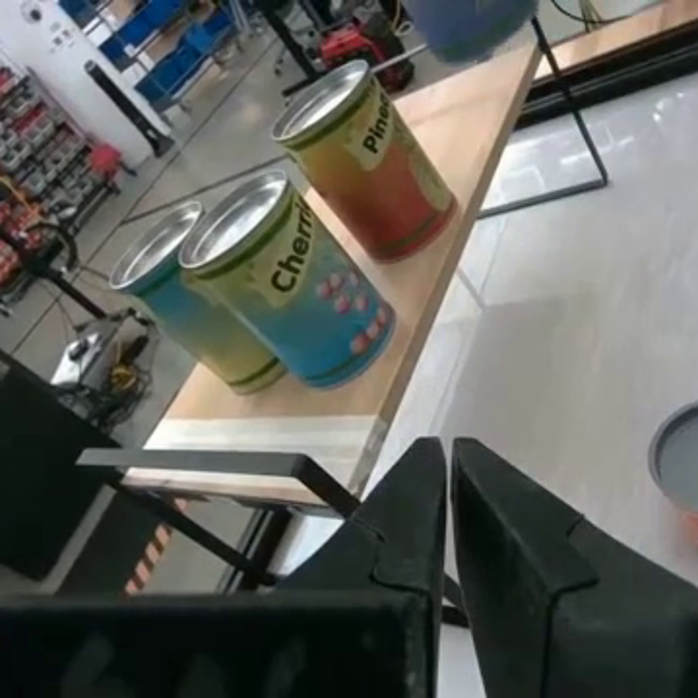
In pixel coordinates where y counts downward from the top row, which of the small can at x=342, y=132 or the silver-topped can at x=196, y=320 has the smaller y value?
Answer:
the small can
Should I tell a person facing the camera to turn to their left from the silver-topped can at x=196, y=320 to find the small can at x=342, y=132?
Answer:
yes
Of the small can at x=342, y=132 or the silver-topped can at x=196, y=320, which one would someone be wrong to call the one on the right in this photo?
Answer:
the silver-topped can
